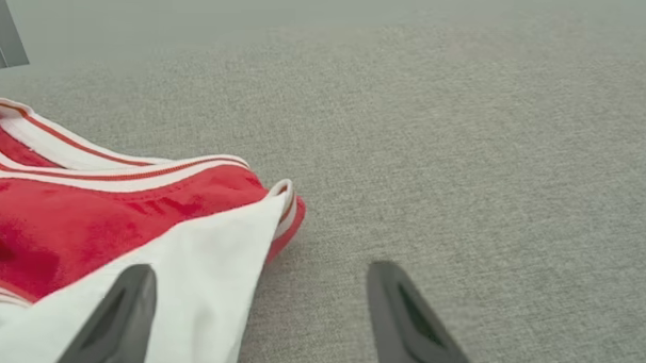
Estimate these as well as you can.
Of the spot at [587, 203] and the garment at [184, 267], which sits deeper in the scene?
Between the spot at [587, 203] and the garment at [184, 267], the greater distance from the camera belongs to the spot at [587, 203].
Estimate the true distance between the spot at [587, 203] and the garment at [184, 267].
The spot at [587, 203] and the garment at [184, 267] sit about 17.7 centimeters from each other.
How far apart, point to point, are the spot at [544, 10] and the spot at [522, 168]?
The estimated distance from the spot at [522, 168] to the spot at [544, 10] is 23.9 centimeters.
